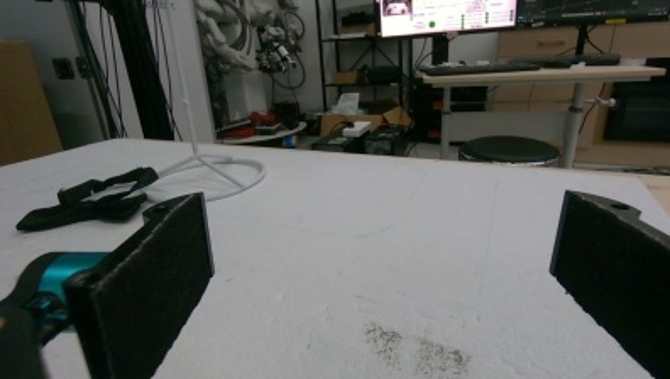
Q: Is the point at column 388, row 366 more remote from the camera than the point at column 16, row 120? Format: JSON
A: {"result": false}
Q: depth from camera for the point at column 601, row 256
Measure in cm. Format: JSON
A: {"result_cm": 7.7}
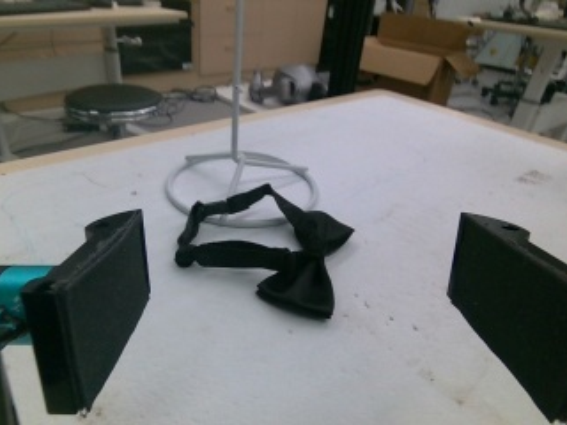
Q: Is the point at column 413, row 335 more remote from the camera than the point at column 512, row 80? Format: JSON
A: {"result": false}
Q: depth from camera for the point at column 553, row 392
Measure in cm. Format: JSON
A: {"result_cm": 7.0}
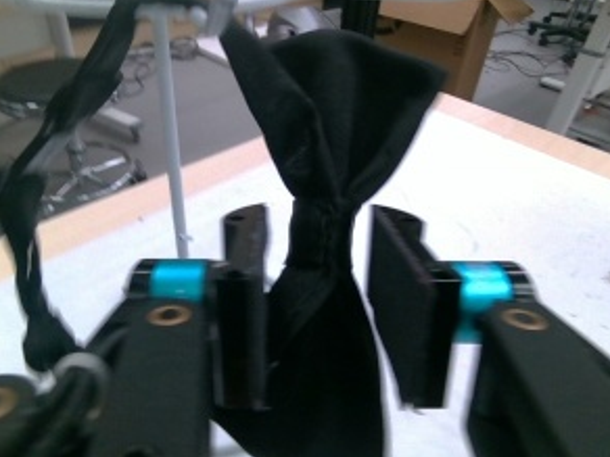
Q: Is the point at column 308, row 307 more remote from the camera than the point at column 517, row 92? Format: JSON
A: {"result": false}
Q: depth from camera for the point at column 535, row 103
Measure in cm. Format: JSON
A: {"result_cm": 229.2}
